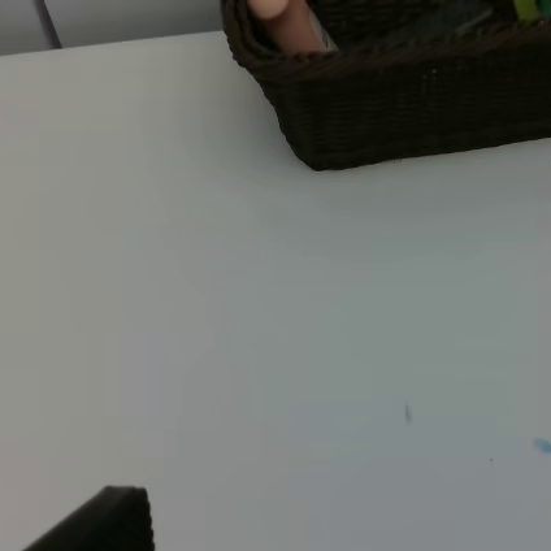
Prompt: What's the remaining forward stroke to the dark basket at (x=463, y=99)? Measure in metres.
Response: 0.42

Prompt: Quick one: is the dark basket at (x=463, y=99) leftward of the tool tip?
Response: no

